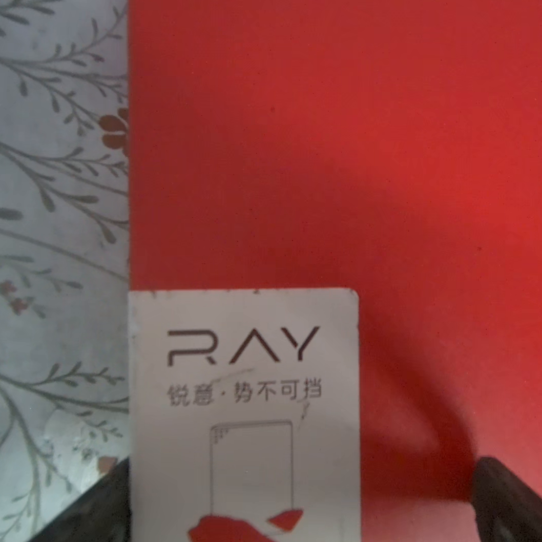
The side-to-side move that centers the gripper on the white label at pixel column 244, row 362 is 0.017 metres left.
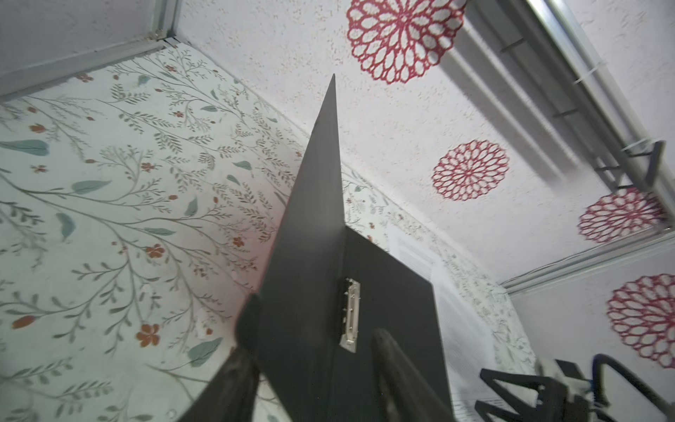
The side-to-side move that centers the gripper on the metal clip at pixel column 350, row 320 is 0.048 metres right.
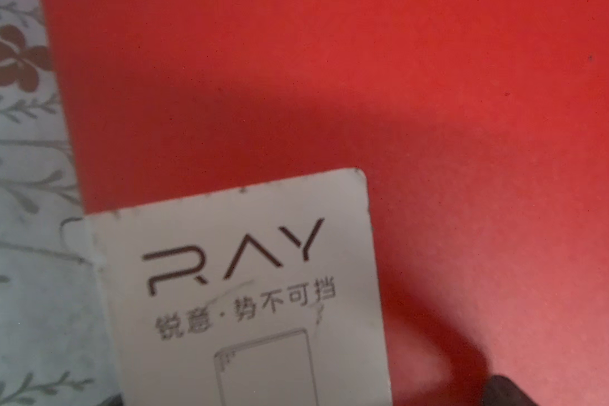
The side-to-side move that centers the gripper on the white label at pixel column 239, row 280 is 0.017 metres left.
